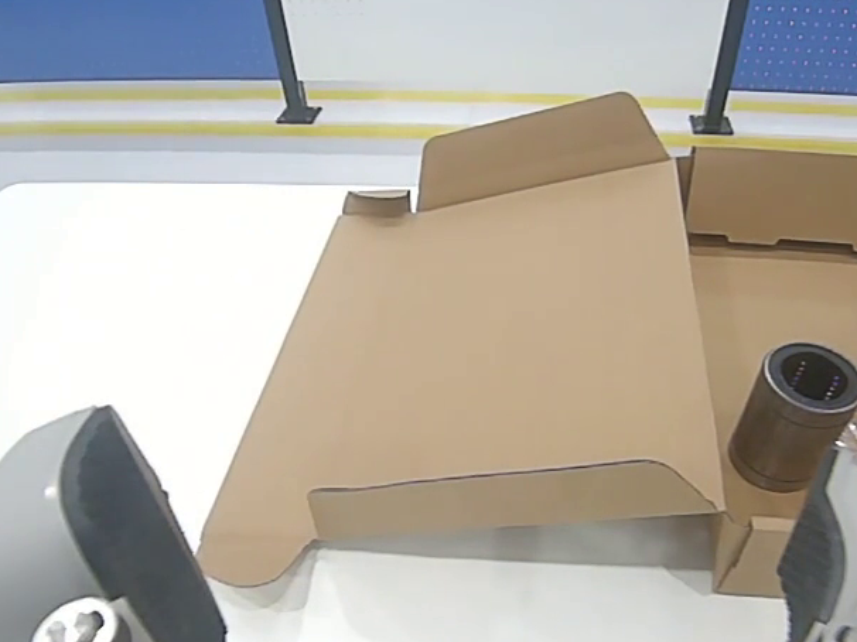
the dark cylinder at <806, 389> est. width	5 centimetres
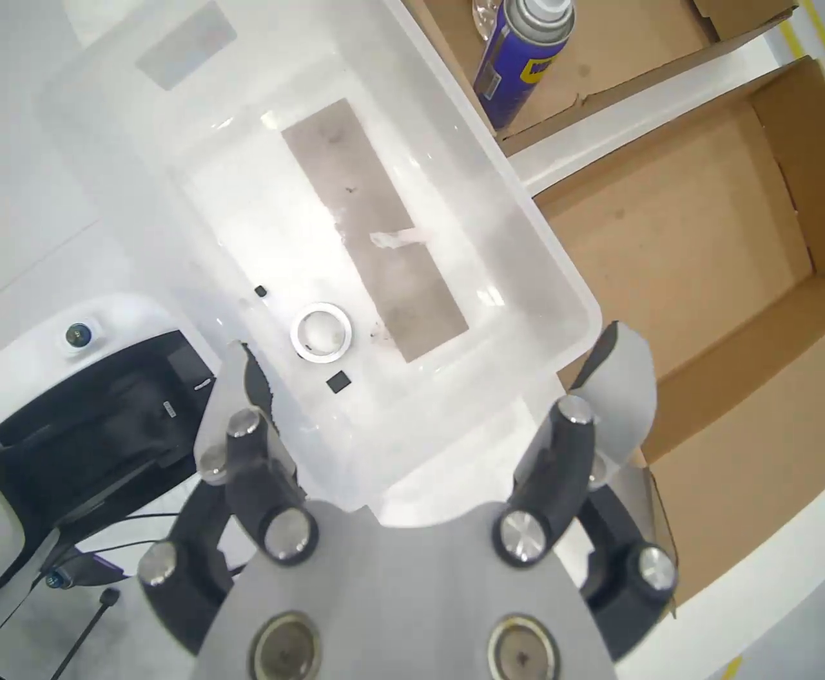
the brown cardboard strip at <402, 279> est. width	6 centimetres
